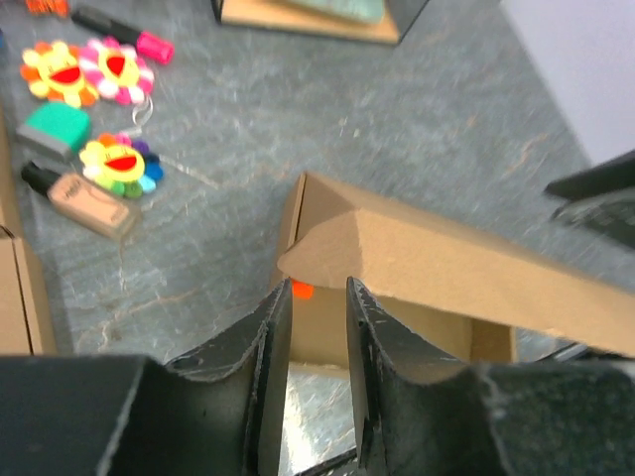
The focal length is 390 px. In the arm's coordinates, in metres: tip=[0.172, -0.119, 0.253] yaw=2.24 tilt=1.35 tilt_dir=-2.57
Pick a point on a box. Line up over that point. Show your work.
Box: pixel (457, 283)
Where the gripper would land: (220, 368)
Gap right in the picture ≈ 0.100 m
Gap up in the picture ≈ 0.027 m
Picture right, in the arm's axes = (cos(yaw), sin(yaw)) = (cos(2.24), sin(2.24)) = (-0.620, 0.784)
Picture up, in the arm's axes = (-sin(yaw), cos(yaw)) = (-0.784, -0.620)
Move = gap right · picture right + gap up · picture up = 0.100 · (-0.620, 0.784) + 0.027 · (-0.784, -0.620) = (-0.083, 0.062) m
Goal = tip + move = (0.172, -0.119) + (-0.083, 0.062) = (0.089, -0.057) m
Length of the move = √((-0.083)² + 0.062²) = 0.104 m
Lined up already (within 0.02 m)? 0.104 ≥ 0.02, so no
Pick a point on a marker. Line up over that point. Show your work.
Marker: pixel (157, 49)
Where the gripper would land: (220, 368)
Gap right in the picture ≈ -0.112 m
Gap up in the picture ≈ 0.336 m
Picture right, in the arm's axes = (cos(yaw), sin(yaw)) = (cos(2.24), sin(2.24)) = (-0.620, 0.784)
Picture up, in the arm's axes = (-sin(yaw), cos(yaw)) = (-0.784, -0.620)
Move = gap right · picture right + gap up · picture up = -0.112 · (-0.620, 0.784) + 0.336 · (-0.784, -0.620) = (-0.194, -0.296) m
Goal = tip + move = (0.172, -0.119) + (-0.194, -0.296) = (-0.022, -0.415) m
Length of the move = √((-0.194)² + (-0.296)²) = 0.354 m
Lined up already (within 0.02 m)? 0.354 ≥ 0.02, so no
